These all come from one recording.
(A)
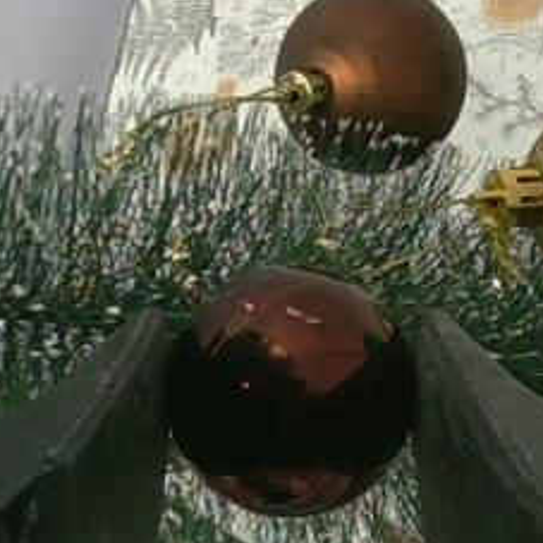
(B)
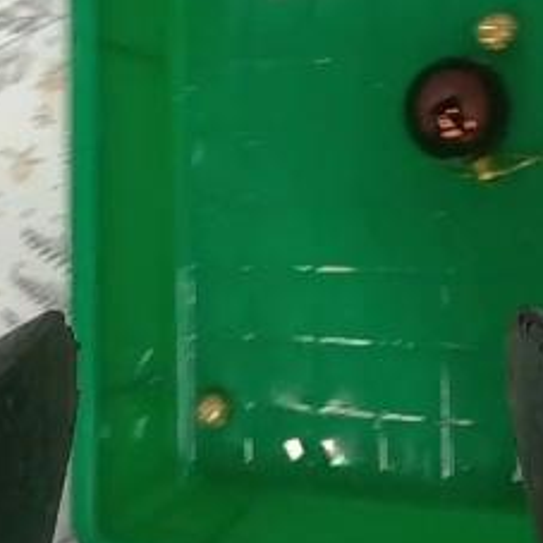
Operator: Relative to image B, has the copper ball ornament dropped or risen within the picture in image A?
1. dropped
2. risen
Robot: 1
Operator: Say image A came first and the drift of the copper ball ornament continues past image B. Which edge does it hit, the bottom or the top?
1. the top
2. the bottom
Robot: 1
